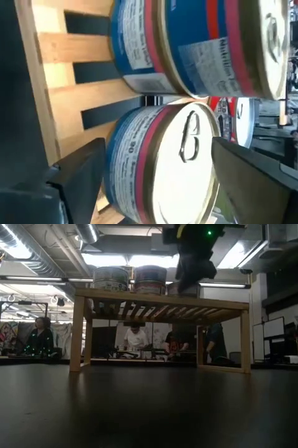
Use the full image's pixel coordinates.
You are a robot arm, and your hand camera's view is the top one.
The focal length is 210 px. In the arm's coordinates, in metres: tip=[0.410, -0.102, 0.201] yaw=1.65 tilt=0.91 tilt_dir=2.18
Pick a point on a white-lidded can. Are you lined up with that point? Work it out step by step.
White-lidded can: at (171, 167)
Spot straight below the gripper: (154, 149)
Error right in the picture ≈ 0.008 m
Error up in the picture ≈ -0.010 m
Picture right, in the arm's axes = (cos(yaw), sin(yaw)) = (cos(1.65), sin(1.65)) = (-0.079, 0.997)
Picture up, in the arm's axes = (-sin(yaw), cos(yaw)) = (-0.997, -0.079)
Move = error right * picture right + error up * picture up = 0.008 * (-0.079, 0.997) + (-0.010) * (-0.997, -0.079) = (0.009, 0.009) m
Target = tip + move = (0.410, -0.102) + (0.009, 0.009) = (0.419, -0.093) m
Length of the move = sqrt(0.009^2 + 0.009^2) = 0.013 m
Lined up (within 0.02 m)? 0.013 < 0.02, so yes
